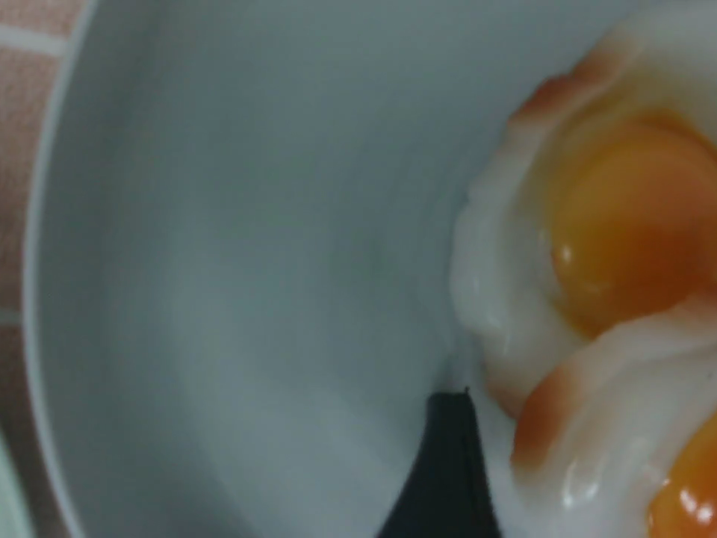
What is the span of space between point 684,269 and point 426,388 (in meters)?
0.05

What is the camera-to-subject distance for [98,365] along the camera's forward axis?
106 millimetres

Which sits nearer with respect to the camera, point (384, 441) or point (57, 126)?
point (57, 126)

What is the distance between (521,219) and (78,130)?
0.235ft

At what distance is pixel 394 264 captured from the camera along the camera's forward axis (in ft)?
0.38

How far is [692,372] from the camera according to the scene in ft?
0.37

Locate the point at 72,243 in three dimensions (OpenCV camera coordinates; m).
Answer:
(-0.043, -0.004, 0.102)

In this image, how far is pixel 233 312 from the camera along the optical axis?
11.2 cm

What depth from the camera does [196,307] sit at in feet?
0.36

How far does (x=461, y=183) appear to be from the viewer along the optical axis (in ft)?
0.39

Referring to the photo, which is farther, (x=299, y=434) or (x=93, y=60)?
(x=299, y=434)

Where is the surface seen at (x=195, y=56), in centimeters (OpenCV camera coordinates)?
(-2.4, -3.1, 10.1)

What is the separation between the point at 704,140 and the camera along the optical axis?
121 millimetres

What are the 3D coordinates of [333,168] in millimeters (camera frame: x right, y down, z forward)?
(-4, -17, 112)

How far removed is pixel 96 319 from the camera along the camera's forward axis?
0.347ft

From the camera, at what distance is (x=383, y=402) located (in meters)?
0.12

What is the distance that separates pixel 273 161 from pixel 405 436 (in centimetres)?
5.3

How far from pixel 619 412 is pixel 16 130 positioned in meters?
0.10

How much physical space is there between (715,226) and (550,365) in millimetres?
39

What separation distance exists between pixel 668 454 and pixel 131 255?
9.2 centimetres
